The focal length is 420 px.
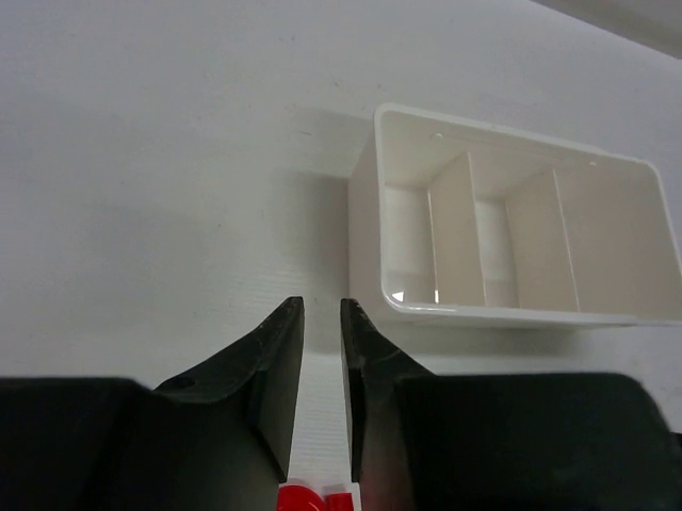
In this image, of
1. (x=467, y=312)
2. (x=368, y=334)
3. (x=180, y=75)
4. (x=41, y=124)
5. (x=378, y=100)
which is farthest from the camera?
(x=378, y=100)

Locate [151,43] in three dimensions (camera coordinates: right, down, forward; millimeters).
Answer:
(-157, -179, 338)

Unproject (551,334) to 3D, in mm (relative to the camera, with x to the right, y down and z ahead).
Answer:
(193, 68, 384)

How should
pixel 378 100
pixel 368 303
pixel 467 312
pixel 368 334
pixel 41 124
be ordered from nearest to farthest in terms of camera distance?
pixel 368 334, pixel 467 312, pixel 368 303, pixel 41 124, pixel 378 100

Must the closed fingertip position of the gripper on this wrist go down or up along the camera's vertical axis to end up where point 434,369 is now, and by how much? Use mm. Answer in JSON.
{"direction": "down", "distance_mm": 72}

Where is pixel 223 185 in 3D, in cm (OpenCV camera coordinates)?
(-9.3, -5.9, 32.3)

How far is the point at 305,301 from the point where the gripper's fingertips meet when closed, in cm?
17.1

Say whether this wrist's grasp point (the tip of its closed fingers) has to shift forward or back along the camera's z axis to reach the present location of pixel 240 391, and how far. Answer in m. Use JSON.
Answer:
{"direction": "back", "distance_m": 0.081}

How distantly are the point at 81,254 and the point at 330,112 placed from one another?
23.1 cm

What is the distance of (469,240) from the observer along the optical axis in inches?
12.15

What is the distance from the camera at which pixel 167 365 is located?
0.277 m

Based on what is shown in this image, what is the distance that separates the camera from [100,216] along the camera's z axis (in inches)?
11.37

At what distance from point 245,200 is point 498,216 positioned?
0.235 m

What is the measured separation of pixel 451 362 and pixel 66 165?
0.326 metres

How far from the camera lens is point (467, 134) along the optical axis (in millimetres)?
304

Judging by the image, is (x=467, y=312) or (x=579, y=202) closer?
(x=467, y=312)

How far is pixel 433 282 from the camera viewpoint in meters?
0.354

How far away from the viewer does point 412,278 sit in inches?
13.79

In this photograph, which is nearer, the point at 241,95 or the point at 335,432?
the point at 335,432

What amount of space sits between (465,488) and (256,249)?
29.9 cm

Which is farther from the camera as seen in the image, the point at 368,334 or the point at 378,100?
the point at 378,100

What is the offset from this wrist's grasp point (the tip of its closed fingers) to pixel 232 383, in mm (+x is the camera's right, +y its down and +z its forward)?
(-14, 6, -75)

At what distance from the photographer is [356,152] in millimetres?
370

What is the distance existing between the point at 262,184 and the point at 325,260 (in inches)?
3.10

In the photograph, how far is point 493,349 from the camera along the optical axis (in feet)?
1.181

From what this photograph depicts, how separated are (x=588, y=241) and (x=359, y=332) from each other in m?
0.375

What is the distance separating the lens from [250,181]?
0.331 meters
